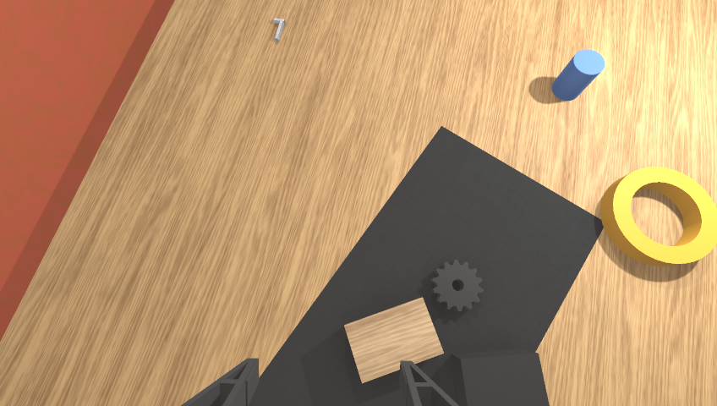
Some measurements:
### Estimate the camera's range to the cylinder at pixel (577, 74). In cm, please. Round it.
43

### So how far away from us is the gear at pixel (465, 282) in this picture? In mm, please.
396

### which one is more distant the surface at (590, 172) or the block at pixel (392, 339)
surface at (590, 172)

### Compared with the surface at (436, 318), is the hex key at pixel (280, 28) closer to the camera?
No.

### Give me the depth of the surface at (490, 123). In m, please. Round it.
0.47

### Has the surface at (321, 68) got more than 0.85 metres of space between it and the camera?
No.

